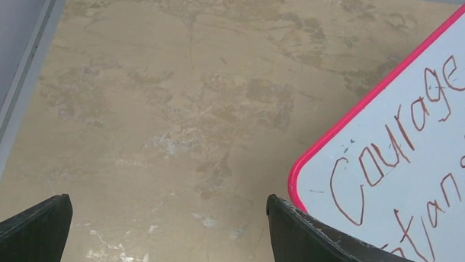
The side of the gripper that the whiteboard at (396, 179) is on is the right.
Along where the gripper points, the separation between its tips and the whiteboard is 101 mm.
